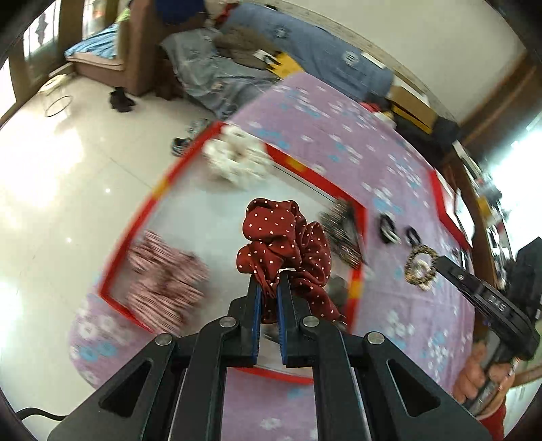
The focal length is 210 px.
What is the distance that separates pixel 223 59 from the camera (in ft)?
3.59

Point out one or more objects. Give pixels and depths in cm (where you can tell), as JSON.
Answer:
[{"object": "brown couch", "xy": [132, 64]}, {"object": "red polka-dot scrunchie", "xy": [280, 237], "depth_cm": 11.8}, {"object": "red-rimmed tray", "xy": [356, 288], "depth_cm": 24.7}]

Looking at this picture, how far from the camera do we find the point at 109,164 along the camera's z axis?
0.98m

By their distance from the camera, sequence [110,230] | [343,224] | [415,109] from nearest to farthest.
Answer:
[343,224], [110,230], [415,109]

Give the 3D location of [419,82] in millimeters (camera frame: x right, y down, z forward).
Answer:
(1269, -1218, 1088)

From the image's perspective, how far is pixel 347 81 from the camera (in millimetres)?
1204

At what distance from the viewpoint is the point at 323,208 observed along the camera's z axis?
303 millimetres

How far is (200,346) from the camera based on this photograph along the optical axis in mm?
61

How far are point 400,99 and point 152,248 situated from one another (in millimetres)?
1488

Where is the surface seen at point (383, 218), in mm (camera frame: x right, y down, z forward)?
(216, -15, 353)

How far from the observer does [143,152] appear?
3.575ft

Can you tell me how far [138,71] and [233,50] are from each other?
756mm

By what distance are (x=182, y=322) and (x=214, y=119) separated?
60.45 inches

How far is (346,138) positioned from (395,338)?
43.3 centimetres

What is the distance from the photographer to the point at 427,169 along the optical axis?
60.4 cm

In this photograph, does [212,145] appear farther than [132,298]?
Yes

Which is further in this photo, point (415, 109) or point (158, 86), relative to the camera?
point (158, 86)

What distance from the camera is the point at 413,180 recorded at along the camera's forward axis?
19.85 inches
